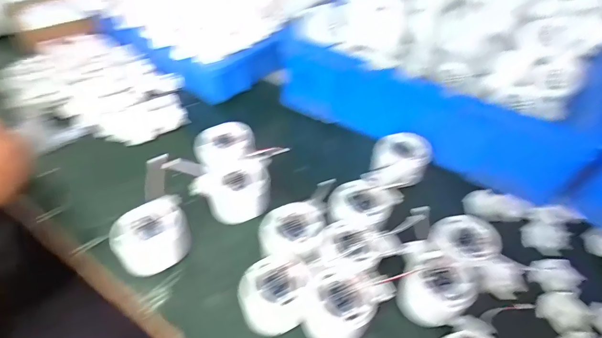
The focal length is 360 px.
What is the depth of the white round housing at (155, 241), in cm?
40.1
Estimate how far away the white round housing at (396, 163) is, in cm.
48.1
